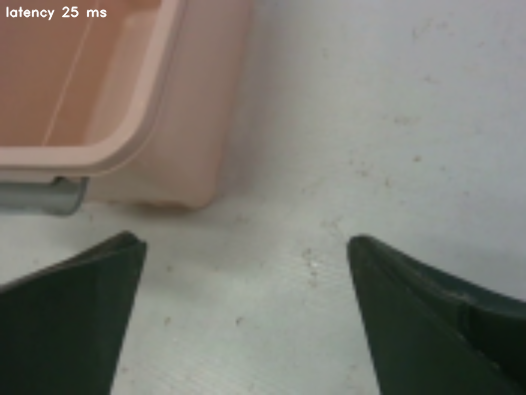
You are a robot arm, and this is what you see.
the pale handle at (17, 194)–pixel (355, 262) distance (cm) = 21.0
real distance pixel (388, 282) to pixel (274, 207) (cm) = 18.6
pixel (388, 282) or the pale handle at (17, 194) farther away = pale handle at (17, 194)
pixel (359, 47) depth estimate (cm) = 32.4
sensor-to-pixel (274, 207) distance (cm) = 29.4
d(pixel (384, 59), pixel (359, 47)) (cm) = 2.7
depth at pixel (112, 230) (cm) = 33.1
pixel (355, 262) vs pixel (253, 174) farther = pixel (253, 174)
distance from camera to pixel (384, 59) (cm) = 31.3
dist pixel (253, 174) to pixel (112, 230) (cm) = 14.4
